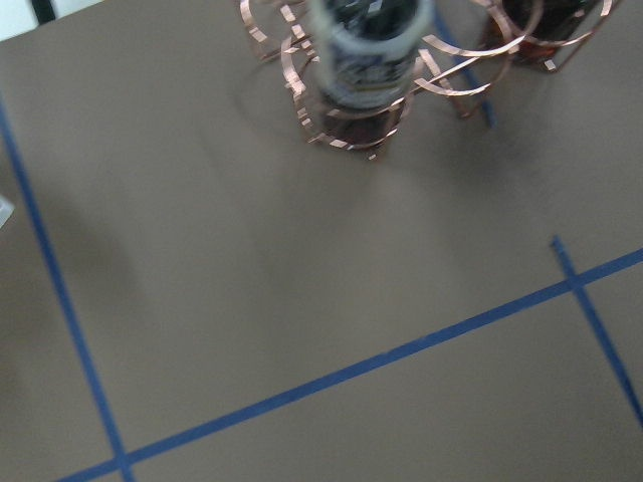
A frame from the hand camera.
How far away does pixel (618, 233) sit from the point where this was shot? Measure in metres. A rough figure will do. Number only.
0.38
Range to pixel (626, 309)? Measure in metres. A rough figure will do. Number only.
0.38
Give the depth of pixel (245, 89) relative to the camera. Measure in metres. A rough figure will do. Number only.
0.41
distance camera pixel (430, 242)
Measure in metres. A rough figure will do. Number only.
0.39
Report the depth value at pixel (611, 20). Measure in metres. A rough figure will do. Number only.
0.40
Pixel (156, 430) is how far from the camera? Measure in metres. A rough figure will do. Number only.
0.38
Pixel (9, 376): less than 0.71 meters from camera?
Yes
